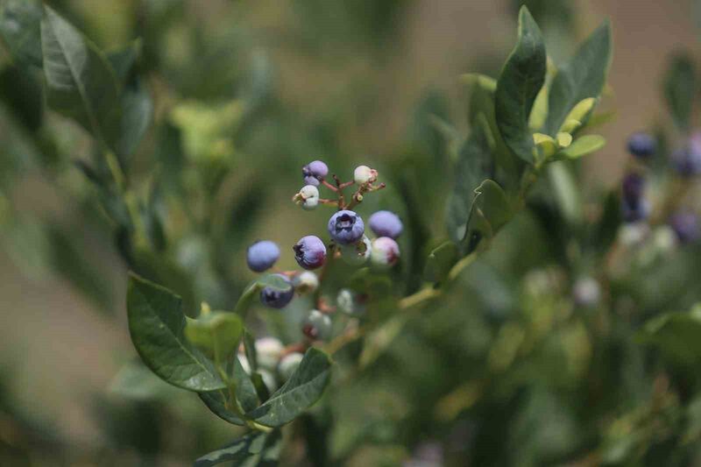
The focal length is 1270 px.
[request] Give the depth of the oval green leaf at pixel (520, 87) relative to the camera. No need to be exact.
[reply] About 46 cm
[request] Need to know the nearer one: pixel (209, 326) or pixel (10, 21).
[reply] Pixel (209, 326)
[request] which one is more distant the blueberry cluster at pixel (336, 246) or pixel (612, 204)
[reply] Pixel (612, 204)
